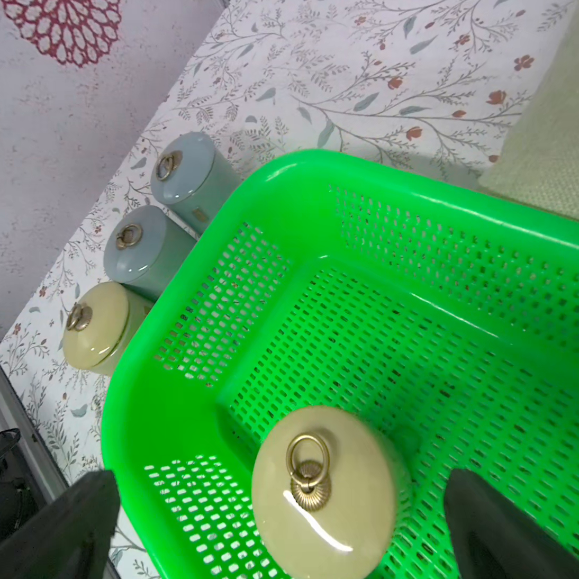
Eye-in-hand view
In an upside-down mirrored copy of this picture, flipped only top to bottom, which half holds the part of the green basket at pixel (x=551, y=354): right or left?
right

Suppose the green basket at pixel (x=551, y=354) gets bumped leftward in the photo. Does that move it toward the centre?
yes

